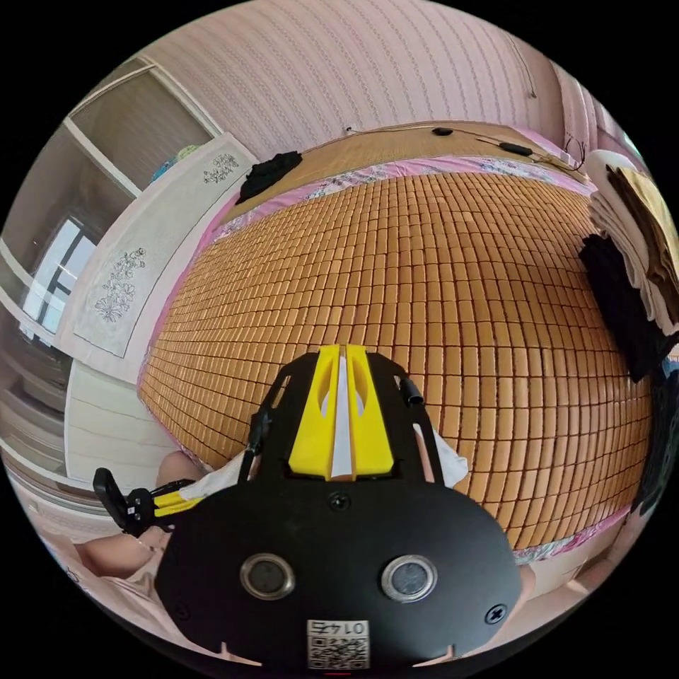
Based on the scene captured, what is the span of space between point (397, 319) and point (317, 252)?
0.311 metres

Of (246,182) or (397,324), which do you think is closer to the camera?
(397,324)

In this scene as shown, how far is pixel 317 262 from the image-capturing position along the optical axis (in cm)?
48.9

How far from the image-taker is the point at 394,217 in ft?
1.470

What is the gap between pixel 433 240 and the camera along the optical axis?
1.240ft

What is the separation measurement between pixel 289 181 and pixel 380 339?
3.931 ft

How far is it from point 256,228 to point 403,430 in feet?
3.169

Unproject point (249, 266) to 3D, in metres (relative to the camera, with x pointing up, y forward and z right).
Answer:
(0.278, 0.619, -0.315)

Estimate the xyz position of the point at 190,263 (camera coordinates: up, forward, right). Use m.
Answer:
(0.526, 0.992, -0.953)

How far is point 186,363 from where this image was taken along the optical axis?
0.556 m

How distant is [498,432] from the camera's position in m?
0.210

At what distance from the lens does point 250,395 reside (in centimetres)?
39.0

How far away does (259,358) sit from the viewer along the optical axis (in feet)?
1.381

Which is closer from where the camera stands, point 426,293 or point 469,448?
point 469,448

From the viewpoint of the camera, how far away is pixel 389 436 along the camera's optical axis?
0.066 metres

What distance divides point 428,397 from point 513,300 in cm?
23.8

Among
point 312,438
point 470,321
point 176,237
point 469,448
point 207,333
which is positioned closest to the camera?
point 312,438

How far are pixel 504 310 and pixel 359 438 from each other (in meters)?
0.354

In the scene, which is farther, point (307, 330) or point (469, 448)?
point (307, 330)

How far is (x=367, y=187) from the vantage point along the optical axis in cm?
57.0

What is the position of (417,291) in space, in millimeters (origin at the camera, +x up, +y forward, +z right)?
(104, 352, 148)

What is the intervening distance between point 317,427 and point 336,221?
62.3 centimetres

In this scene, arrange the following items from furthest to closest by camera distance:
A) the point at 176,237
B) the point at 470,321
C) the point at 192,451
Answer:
the point at 176,237, the point at 192,451, the point at 470,321
